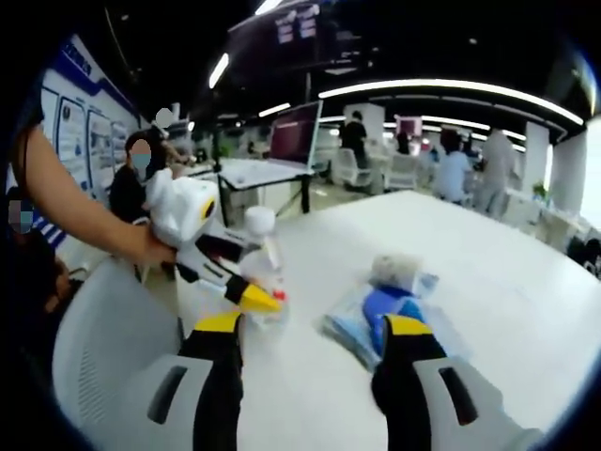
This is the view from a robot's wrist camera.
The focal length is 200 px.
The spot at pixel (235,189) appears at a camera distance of 52 cm.
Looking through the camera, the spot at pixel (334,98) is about 470 cm away.
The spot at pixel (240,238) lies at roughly 26 cm from the camera.
